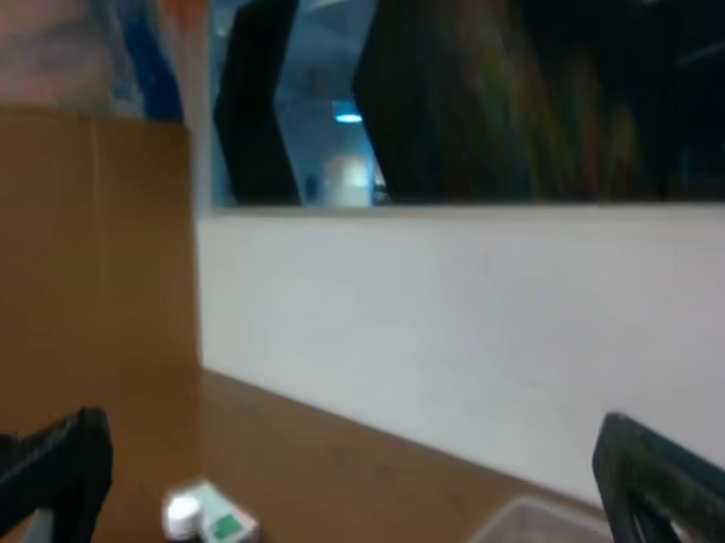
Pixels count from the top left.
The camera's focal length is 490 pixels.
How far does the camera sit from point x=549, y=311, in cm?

62.7 cm.

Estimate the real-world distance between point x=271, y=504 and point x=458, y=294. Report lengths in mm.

Around 372 mm, point to point.

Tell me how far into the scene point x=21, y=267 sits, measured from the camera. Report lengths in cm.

84.9 cm, roughly.

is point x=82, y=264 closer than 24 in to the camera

No

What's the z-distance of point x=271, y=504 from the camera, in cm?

It's roughly 60.0 cm from the lens.

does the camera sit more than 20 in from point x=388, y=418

Yes

